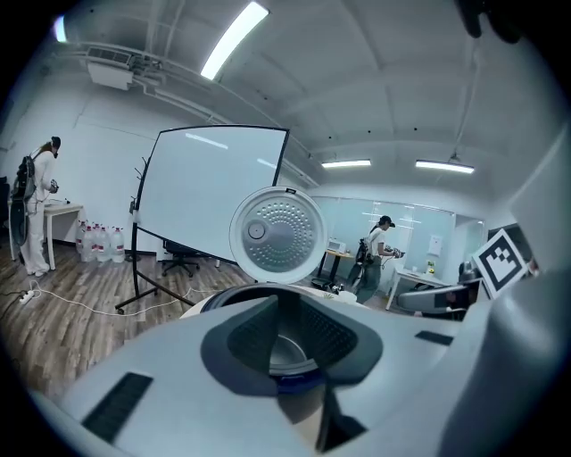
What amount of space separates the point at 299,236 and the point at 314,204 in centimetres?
9.7

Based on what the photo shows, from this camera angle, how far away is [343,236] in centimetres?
375.9

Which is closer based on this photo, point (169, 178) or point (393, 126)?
point (169, 178)

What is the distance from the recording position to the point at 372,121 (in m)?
2.112

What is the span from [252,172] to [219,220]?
34.3 cm

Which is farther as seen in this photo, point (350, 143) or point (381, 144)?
point (350, 143)

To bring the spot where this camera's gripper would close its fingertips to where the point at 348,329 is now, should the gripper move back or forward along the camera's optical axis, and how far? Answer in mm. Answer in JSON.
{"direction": "back", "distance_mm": 49}

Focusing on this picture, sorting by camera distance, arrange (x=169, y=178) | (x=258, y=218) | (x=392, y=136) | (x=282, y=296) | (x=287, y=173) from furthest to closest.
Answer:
(x=287, y=173) > (x=392, y=136) > (x=169, y=178) > (x=258, y=218) > (x=282, y=296)

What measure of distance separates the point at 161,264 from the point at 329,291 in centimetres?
300.3

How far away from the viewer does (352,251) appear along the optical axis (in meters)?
3.514

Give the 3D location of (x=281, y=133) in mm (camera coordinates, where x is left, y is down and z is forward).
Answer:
(25, -596, 721)

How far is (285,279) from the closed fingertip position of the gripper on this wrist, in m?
0.254

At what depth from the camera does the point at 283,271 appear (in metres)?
0.360

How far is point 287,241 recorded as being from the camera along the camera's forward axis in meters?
0.363

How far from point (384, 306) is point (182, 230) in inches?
127.80

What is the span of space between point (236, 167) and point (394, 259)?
12.515 ft

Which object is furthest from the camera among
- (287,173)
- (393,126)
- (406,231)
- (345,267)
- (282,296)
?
(287,173)

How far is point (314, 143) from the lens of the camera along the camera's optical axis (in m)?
3.510

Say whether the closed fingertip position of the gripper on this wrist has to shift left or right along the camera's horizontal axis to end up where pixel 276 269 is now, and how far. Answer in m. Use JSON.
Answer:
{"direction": "left", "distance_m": 0.034}

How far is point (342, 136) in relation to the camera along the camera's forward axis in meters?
2.898

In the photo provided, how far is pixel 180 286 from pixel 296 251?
1.925 m

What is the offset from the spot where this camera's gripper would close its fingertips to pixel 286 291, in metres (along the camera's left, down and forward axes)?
(0.005, 0.098, 0.202)

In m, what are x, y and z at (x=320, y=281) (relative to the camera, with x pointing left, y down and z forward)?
(-0.738, 1.085, 2.660)

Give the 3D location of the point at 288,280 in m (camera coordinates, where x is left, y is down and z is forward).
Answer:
(-0.008, 0.138, 0.349)

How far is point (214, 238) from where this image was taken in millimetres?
766

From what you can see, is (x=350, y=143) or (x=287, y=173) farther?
(x=287, y=173)

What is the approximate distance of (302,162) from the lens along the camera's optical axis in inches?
158.09
